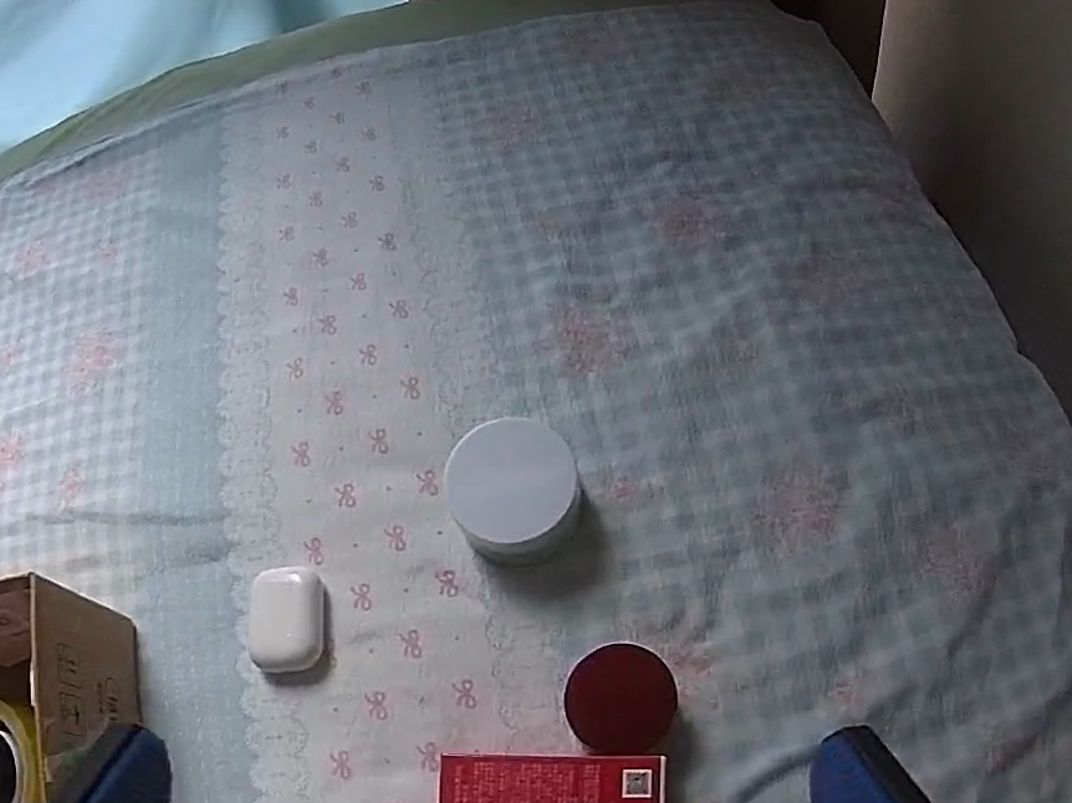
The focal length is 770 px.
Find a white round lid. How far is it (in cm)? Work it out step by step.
Location: (514, 479)
Edge pixels: (487, 423), (539, 552)
Apparent span = √((539 - 487)² + (552 - 423)²) = 139 px
Actual span ≈ 6.8 cm
Distance from the camera = focal length · actual span / apparent span = 770 · 6.8 / 139 = 37.7 cm
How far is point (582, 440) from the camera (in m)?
0.399
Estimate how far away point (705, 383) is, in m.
0.398
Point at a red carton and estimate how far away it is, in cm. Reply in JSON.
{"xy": [493, 798], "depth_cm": 31.2}
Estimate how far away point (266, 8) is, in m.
0.765
